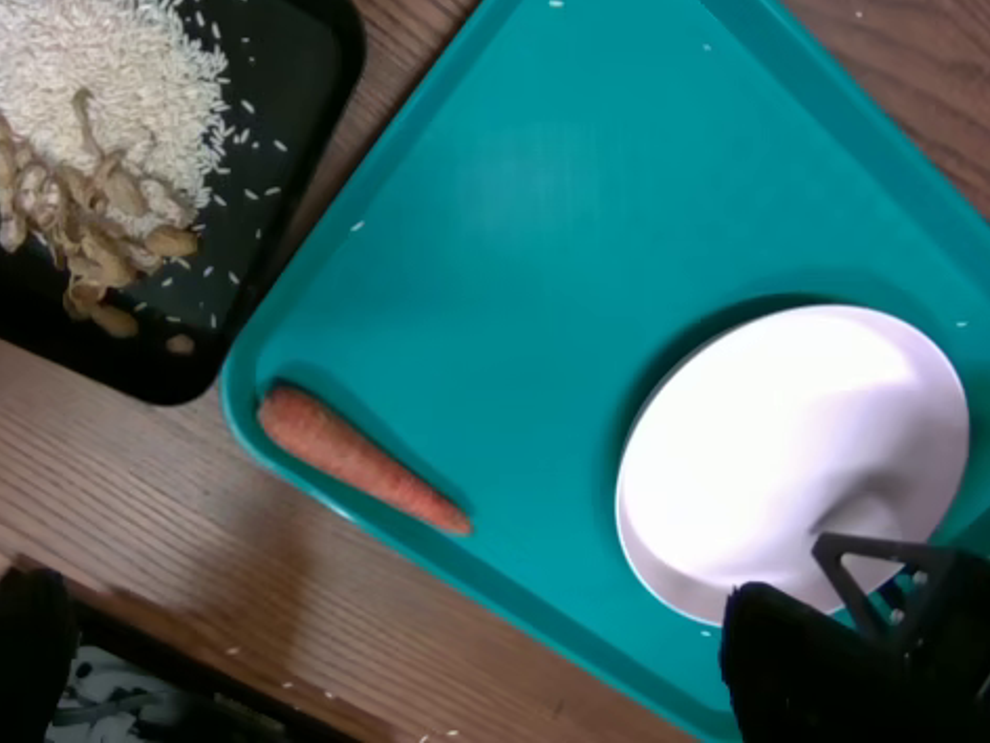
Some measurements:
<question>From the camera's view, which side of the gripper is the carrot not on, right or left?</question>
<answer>right</answer>
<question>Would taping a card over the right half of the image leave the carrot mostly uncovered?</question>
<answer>yes</answer>
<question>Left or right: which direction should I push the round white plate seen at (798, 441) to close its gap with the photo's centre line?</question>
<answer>left</answer>
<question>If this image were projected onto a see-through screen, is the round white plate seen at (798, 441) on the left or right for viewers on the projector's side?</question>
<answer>right</answer>
